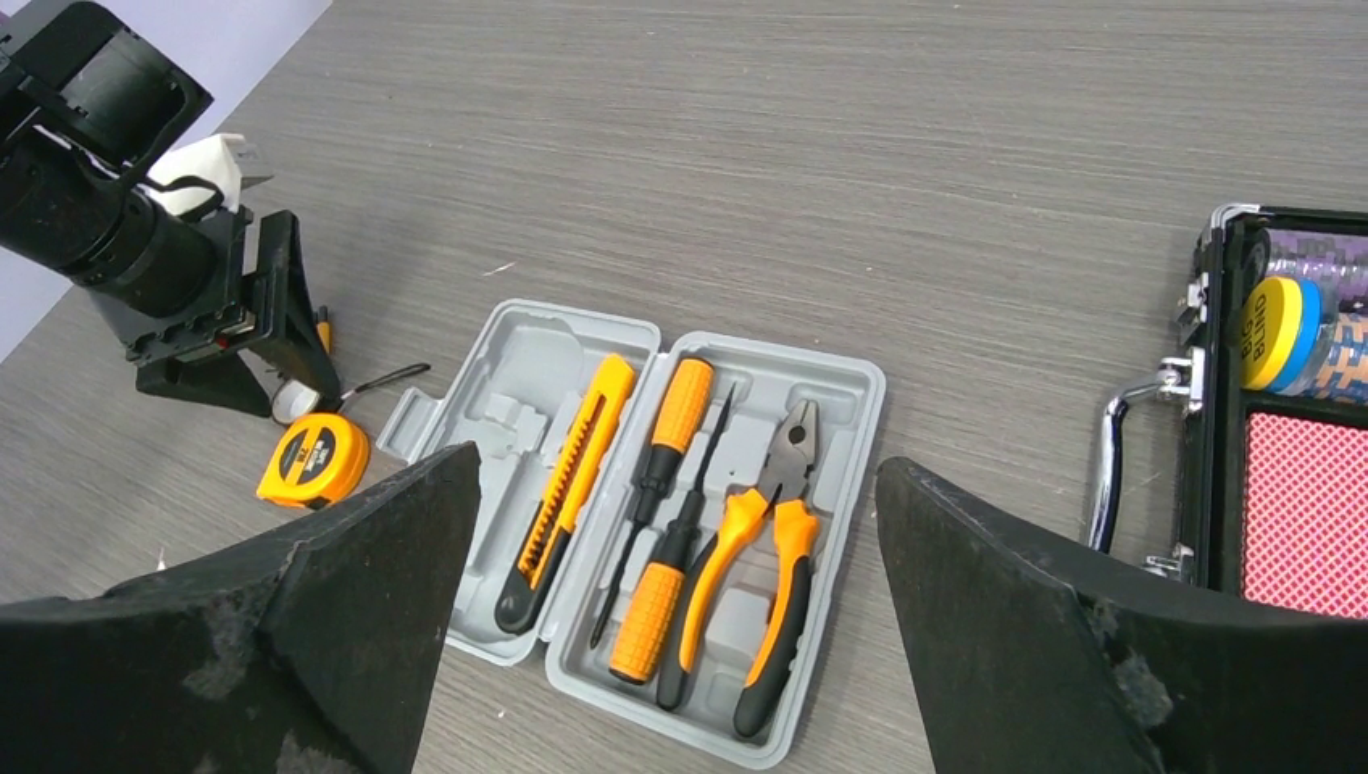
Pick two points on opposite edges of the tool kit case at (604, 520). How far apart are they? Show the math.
Actual size ≈ 20.0 cm
Edges: (560, 689), (656, 326)
Size in the image = √((656 − 560)² + (689 − 326)²) = 375 px
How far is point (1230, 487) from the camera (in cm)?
27.8
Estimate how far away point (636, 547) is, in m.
0.352
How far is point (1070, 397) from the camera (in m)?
0.355
